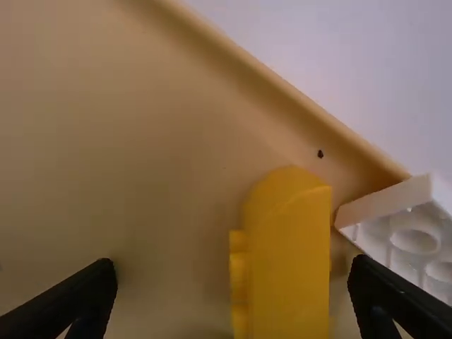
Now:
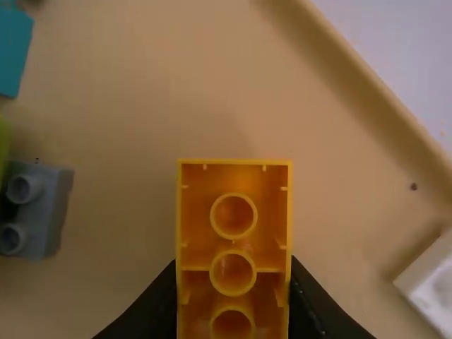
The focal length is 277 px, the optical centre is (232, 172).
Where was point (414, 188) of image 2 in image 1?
[321, 155]
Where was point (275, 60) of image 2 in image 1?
[142, 52]
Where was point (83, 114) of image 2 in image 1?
out of view
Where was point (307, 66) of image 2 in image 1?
[178, 50]
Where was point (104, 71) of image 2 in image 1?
out of view
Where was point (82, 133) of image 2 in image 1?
out of view
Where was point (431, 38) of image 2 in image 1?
out of view
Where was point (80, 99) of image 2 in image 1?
out of view
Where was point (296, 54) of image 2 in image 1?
[163, 39]
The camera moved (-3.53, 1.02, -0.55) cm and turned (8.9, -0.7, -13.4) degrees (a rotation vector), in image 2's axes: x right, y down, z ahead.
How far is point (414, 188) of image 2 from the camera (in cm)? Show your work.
In image 1: (321, 155)
Lens distortion: small
Corrected for the turn = (321, 155) rotated by (-8.9, 0.7, 13.4) degrees = (322, 220)
Disparity in x = 322 − 414 = -92 px
Pixels from centre = 322 − 232 = 90 px
Depth = (focal length × move right − pixels from centre × move ahead) / disparity = (277 × (-3.53) − 90 × (-0.55)) / (-92) = (-977.81 − (-49.5)) / (-92) = -928.31 / (-92) = 10.1 cm
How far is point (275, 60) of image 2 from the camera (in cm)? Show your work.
In image 1: (142, 52)
Lens distortion: small
Corrected for the turn = (142, 52) rotated by (-8.9, 0.7, 13.4) degrees = (174, 84)
Disparity in x = 174 − 275 = -101 px
Pixels from centre = 174 − 232 = -58 px
Depth = (focal length × move right − pixels from centre × move ahead) / disparity = (277 × (-3.53) − (-58) × (-0.55)) / (-101) = (-977.81 − 31.9) / (-101) = -1009.71 / (-101) = 10.0 cm
